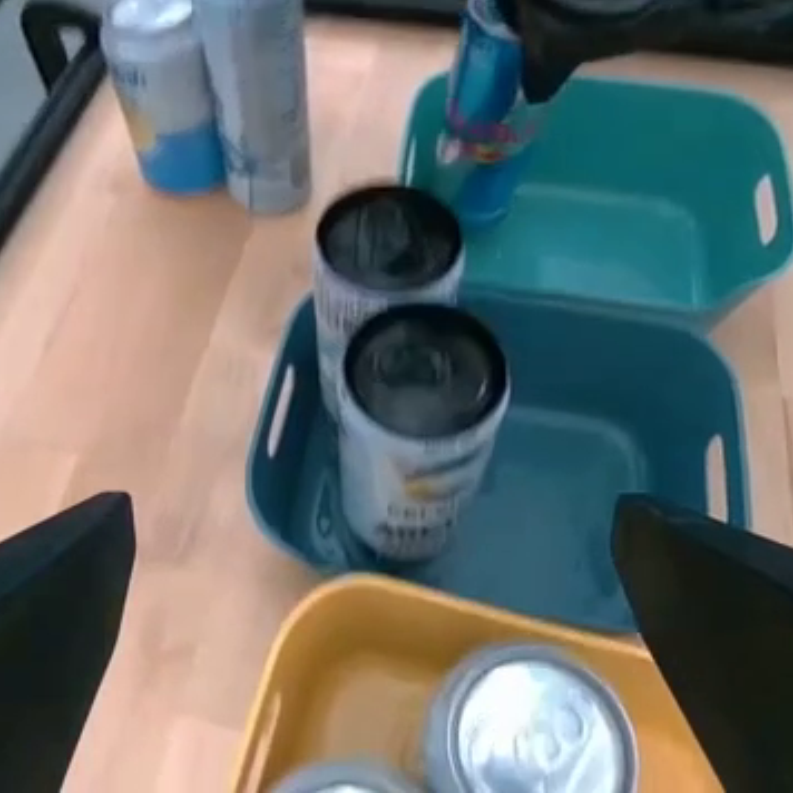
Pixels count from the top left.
<question>Scanning the image from left to right, is the blue-marked can at (150, 43) passed before the blue soda can at (491, 116)?</question>
<answer>Yes.</answer>
<question>If a function returns true when its first argument is nearer the camera, does `check(the silver soda can at (526, 727), the blue soda can at (491, 116))` return true?</question>
<answer>Yes.</answer>
<question>For the silver soda can at (526, 727) to come late in a sideways sweep across the picture, which side should the sweep start on, left or right?</question>
<answer>Left.</answer>
<question>To drag the teal tray at (640, 228) away from the centre of the photo, which way should it be pulled, left or right?</question>
<answer>Right.</answer>
<question>To come at the silver soda can at (526, 727) from its side facing away from the gripper, should you approach it from its right or left, in the camera's view?</question>
<answer>Right.</answer>
<question>Suppose the blue soda can at (491, 116) and the silver soda can at (526, 727) traded spots. Would the blue soda can at (491, 116) then be farther from the camera than the silver soda can at (526, 727)?</question>
<answer>No.</answer>
